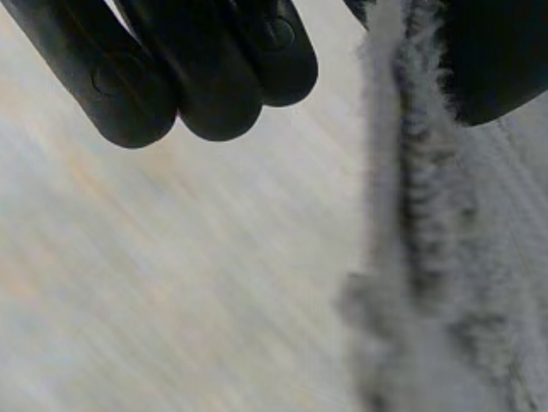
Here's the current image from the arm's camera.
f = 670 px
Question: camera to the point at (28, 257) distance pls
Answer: 49.3 centimetres

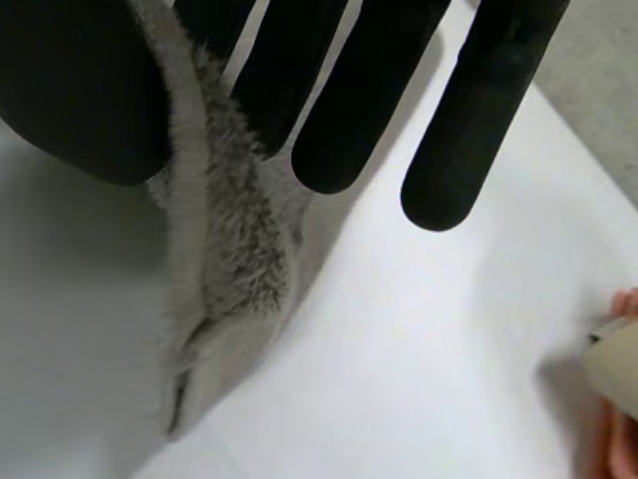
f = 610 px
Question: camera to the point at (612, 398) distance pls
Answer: 24.7 centimetres

